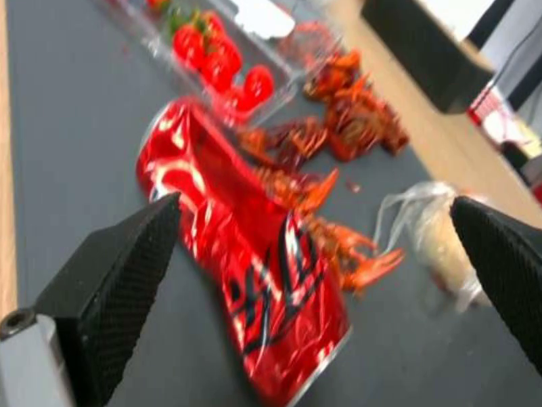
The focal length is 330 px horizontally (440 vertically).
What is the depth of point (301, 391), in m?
0.144
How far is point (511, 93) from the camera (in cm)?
107.7
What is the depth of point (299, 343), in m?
0.151
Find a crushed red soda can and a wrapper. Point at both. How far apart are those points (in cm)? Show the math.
Crushed red soda can: pixel (283, 301), depth ≈ 16.0 cm
Wrapper: pixel (425, 210), depth ≈ 30.4 cm
Offset across the image ≈ 13.3 cm
Depth offset = 30.4 - 16.0 = 14.4 cm
Straight-line distance = √(offset across the image² + depth offset²) = √(13.3² + 14.4²) = 19.6 cm
